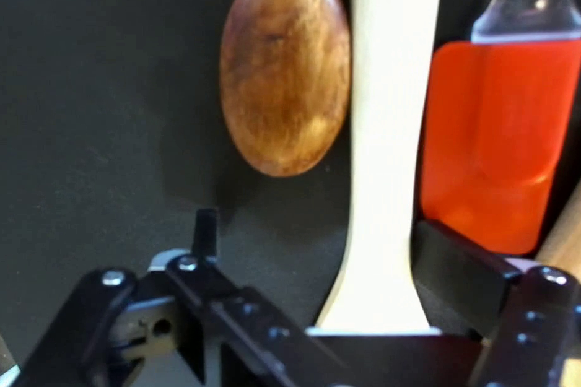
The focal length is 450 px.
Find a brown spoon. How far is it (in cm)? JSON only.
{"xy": [284, 78], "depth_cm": 12.7}
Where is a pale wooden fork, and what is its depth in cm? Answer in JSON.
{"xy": [389, 152], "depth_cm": 14.0}
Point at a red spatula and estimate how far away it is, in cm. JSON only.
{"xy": [504, 134], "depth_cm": 13.6}
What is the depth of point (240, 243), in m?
0.176
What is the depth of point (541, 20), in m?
0.124
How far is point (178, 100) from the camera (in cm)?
15.5
